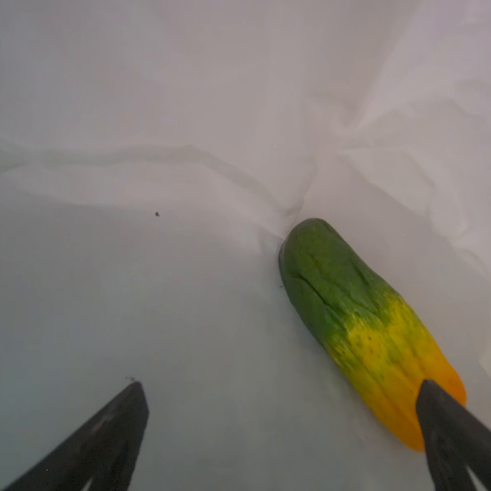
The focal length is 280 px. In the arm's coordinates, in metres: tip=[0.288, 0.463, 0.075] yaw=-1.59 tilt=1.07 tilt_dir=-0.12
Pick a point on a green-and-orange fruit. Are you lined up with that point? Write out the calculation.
Green-and-orange fruit: pixel (360, 323)
Spot straight below the gripper: (255, 410)
Gap right in the image ≈ 0.045 m
Gap up in the image ≈ 0.033 m
Image right, in the arm's axes = (cos(yaw), sin(yaw)) = (cos(-1.59), sin(-1.59)) = (-0.019, -1.000)
Image up, in the arm's axes = (-sin(yaw), cos(yaw)) = (1.000, -0.019)
Move = gap right × image right + gap up × image up = 0.045 × (-0.019, -1.000) + 0.033 × (1.000, -0.019) = (0.032, -0.046) m
Target = tip + move = (0.288, 0.463) + (0.032, -0.046) = (0.320, 0.417) m
Length of the move = √(0.032² + (-0.046)²) = 0.056 m
Lined up (within 0.02 m)? 0.056 ≥ 0.02, so no
